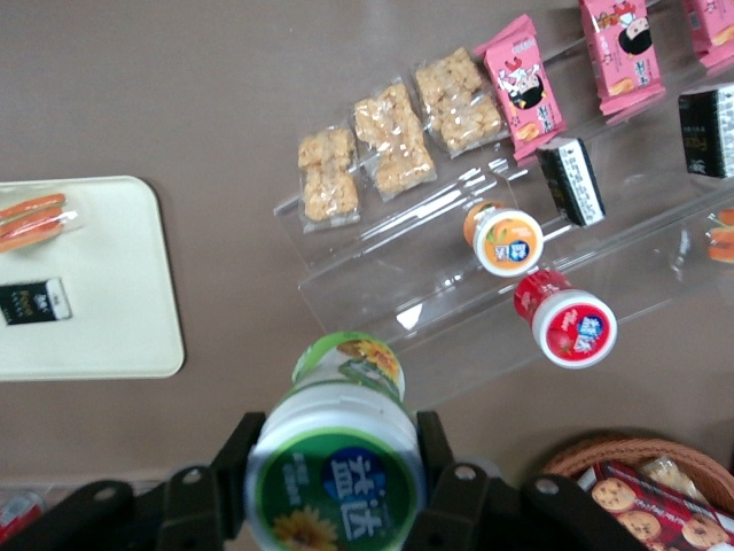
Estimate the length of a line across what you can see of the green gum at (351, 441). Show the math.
True size ≈ 4.6 cm
Opposite edges: (256, 441), (418, 441)
Size in pixels = 418 - 256 = 162 px
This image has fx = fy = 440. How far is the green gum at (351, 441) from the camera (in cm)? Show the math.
Distance = focal length × true size / size in pixels = 440 × 4.6 / 162 = 12.5 cm
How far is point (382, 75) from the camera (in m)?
0.489
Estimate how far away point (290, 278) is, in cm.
55.7
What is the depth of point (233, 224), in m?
0.544
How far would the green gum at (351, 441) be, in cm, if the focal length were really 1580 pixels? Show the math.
Distance = focal length × true size / size in pixels = 1580 × 4.6 / 162 = 44.9 cm
